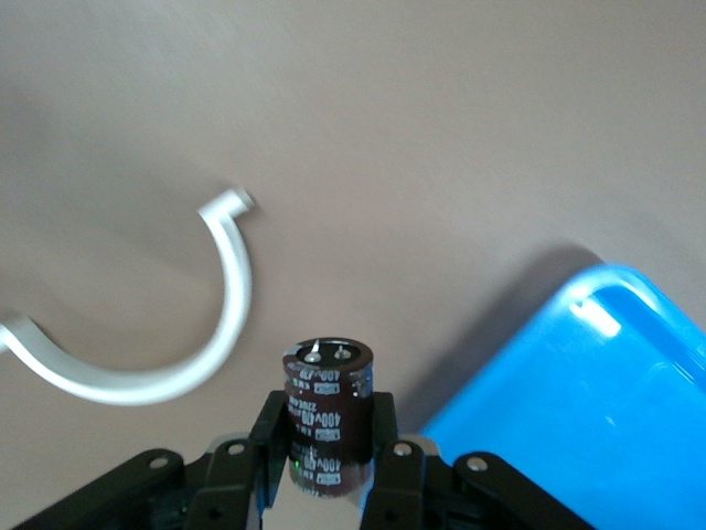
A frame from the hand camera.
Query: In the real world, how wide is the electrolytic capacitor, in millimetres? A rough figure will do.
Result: 27 mm.
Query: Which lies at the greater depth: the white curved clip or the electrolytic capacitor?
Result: The white curved clip.
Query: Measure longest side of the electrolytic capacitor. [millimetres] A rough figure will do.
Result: 51 mm.
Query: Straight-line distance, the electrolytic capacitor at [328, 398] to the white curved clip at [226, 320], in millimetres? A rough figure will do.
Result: 160 mm.
